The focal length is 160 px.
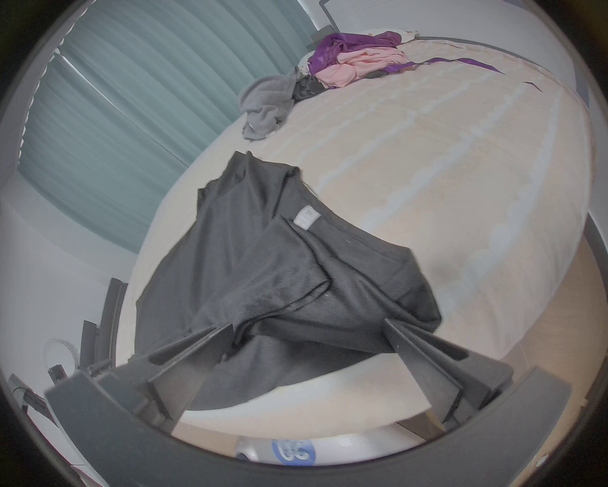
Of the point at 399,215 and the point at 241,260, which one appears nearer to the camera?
the point at 399,215

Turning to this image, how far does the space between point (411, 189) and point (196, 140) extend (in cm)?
173.6

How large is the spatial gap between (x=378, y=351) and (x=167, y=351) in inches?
4.19

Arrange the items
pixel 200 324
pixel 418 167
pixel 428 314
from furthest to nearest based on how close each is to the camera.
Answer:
1. pixel 200 324
2. pixel 418 167
3. pixel 428 314

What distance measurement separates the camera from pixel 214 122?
1.123 m

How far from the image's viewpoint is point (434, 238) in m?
0.093

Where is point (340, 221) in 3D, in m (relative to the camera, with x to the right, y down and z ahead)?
(0.032, -0.019, 0.139)

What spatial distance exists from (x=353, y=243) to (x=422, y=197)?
6.8 cm

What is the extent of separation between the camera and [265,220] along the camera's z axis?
185 millimetres

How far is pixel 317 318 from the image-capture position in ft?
0.354

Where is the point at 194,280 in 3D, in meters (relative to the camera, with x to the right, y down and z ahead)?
(-0.154, 0.053, 0.202)

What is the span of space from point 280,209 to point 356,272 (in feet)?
0.391

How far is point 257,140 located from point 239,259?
338 mm

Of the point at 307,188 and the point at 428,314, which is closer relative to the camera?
the point at 428,314

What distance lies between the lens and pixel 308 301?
113mm

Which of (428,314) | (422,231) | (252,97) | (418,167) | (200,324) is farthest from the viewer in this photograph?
(252,97)

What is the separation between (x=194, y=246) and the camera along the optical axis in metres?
0.244

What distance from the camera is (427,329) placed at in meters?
0.074

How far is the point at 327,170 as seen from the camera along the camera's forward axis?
17.9 centimetres

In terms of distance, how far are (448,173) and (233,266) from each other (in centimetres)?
23.2

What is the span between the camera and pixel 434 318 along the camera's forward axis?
2.90 inches

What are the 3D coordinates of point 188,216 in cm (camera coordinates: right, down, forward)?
(-31.8, -7.4, 39.2)

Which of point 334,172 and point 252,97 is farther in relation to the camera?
point 252,97
